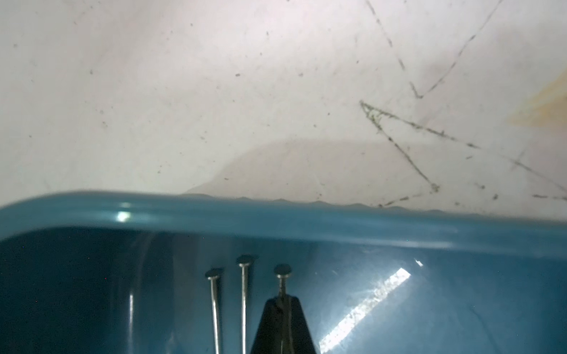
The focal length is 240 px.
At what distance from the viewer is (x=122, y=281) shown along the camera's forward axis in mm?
105

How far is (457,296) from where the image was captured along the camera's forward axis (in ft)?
0.353

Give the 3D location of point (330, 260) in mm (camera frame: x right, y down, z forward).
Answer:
(20, 34, 106)

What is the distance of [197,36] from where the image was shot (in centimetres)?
10.3

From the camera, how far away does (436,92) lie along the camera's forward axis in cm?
10.3

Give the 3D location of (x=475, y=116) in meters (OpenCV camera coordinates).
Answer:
(0.082, -0.024, 0.103)

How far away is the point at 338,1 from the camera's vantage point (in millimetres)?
100

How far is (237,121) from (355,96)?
0.052 meters

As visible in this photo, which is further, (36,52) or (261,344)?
(36,52)

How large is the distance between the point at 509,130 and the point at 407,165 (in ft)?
0.145

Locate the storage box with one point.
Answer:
[276, 215]

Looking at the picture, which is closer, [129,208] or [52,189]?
[129,208]

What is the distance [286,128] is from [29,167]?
0.120m

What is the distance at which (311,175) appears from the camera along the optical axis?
10.7 cm

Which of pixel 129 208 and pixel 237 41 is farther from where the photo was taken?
pixel 237 41

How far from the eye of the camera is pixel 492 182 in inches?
4.13

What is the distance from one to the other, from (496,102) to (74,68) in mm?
183

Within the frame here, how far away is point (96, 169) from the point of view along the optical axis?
0.360ft
